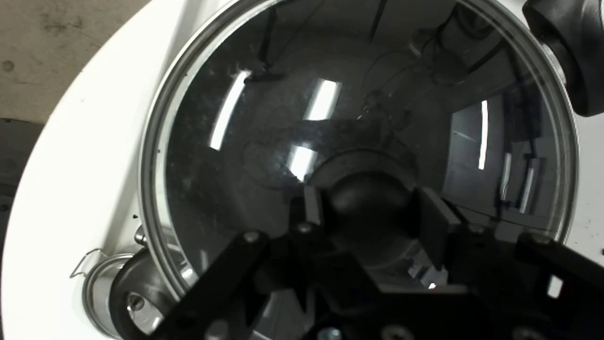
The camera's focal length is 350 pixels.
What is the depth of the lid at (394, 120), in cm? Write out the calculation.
Actual size ≈ 25.4 cm
Endpoints: (141, 158), (565, 95)
Size in pixels = √((565 − 141)² + (158 − 95)²) = 429 px
Distance = focal length × actual size ÷ size in pixels = 350 × 25.4 ÷ 429 = 20.7 cm
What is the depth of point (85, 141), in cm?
33.6
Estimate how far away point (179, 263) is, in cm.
21.7
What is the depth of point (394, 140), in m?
0.21
